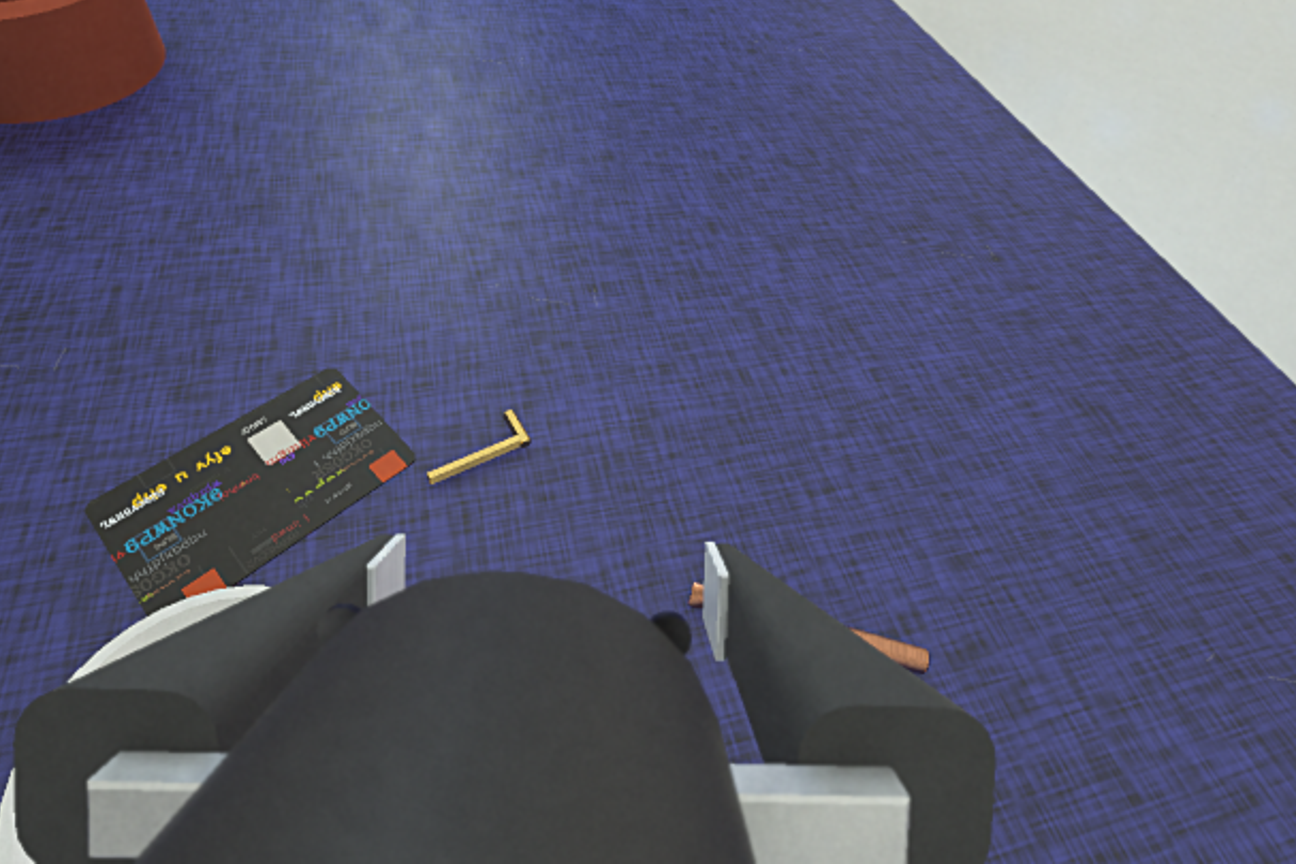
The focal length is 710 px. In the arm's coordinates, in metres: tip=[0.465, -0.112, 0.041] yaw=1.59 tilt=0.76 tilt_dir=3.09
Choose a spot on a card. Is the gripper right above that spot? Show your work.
Card: pixel (246, 491)
Where the gripper would land if it went straight down: (549, 675)
Offset right in the picture ≈ -0.101 m
Offset up in the picture ≈ 0.052 m
Picture right, in the arm's axes = (cos(yaw), sin(yaw)) = (cos(1.59), sin(1.59)) = (-0.019, 1.000)
Picture up, in the arm's axes = (-sin(yaw), cos(yaw)) = (-1.000, -0.019)
Move = offset right * picture right + offset up * picture up = -0.101 * (-0.019, 1.000) + 0.052 * (-1.000, -0.019) = (-0.050, -0.102) m
Goal = tip + move = (0.465, -0.112) + (-0.050, -0.102) = (0.415, -0.214) m
Distance to move = sqrt((-0.050)^2 + (-0.102)^2) = 0.114 m
Lined up (within 0.02 m)? 0.114 >= 0.02, so no
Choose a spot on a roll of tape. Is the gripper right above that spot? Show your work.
Roll of tape: pixel (45, 35)
Where the gripper would land if it went straight down: (549, 675)
Offset right in the picture ≈ -0.245 m
Offset up in the picture ≈ 0.253 m
Picture right, in the arm's axes = (cos(yaw), sin(yaw)) = (cos(1.59), sin(1.59)) = (-0.019, 1.000)
Picture up, in the arm's axes = (-sin(yaw), cos(yaw)) = (-1.000, -0.019)
Move = offset right * picture right + offset up * picture up = -0.245 * (-0.019, 1.000) + 0.253 * (-1.000, -0.019) = (-0.248, -0.250) m
Goal = tip + move = (0.465, -0.112) + (-0.248, -0.250) = (0.217, -0.362) m
Distance to move = sqrt((-0.248)^2 + (-0.250)^2) = 0.352 m
Lined up (within 0.02 m)? 0.352 >= 0.02, so no
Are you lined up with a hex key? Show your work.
Hex key: pixel (485, 453)
Where the gripper would land if it went straight down: (549, 675)
Offset right in the picture ≈ -0.027 m
Offset up in the picture ≈ 0.070 m
Picture right, in the arm's axes = (cos(yaw), sin(yaw)) = (cos(1.59), sin(1.59)) = (-0.019, 1.000)
Picture up, in the arm's axes = (-sin(yaw), cos(yaw)) = (-1.000, -0.019)
Move = offset right * picture right + offset up * picture up = -0.027 * (-0.019, 1.000) + 0.070 * (-1.000, -0.019) = (-0.069, -0.028) m
Goal = tip + move = (0.465, -0.112) + (-0.069, -0.028) = (0.396, -0.140) m
Distance to move = sqrt((-0.069)^2 + (-0.028)^2) = 0.074 m
Lined up (within 0.02 m)? 0.074 >= 0.02, so no
